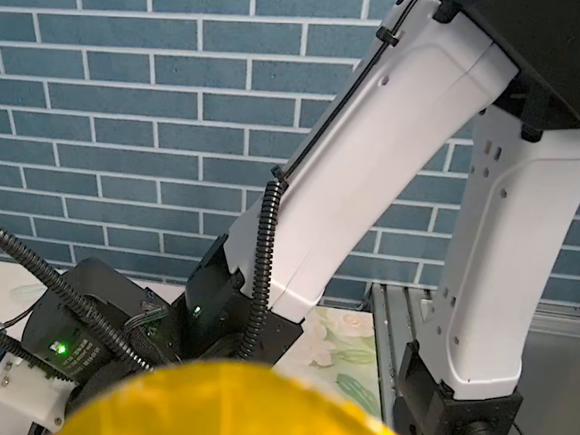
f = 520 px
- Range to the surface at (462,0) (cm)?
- 26.7 centimetres
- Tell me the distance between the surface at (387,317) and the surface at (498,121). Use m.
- 0.404 metres
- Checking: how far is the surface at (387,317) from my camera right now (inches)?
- 27.9 inches
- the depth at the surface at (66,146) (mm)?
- 711 millimetres
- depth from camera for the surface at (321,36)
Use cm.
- 63.1 centimetres
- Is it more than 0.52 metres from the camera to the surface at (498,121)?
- No
